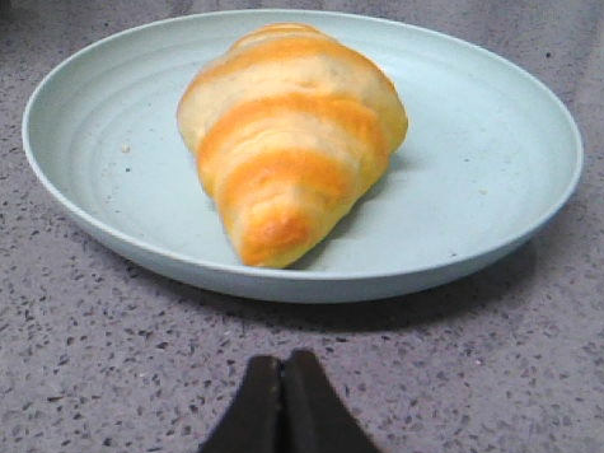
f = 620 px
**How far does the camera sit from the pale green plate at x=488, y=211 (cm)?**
22.2 cm.

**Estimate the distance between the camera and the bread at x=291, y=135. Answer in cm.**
19.6 cm.

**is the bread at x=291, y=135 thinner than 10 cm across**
Yes.

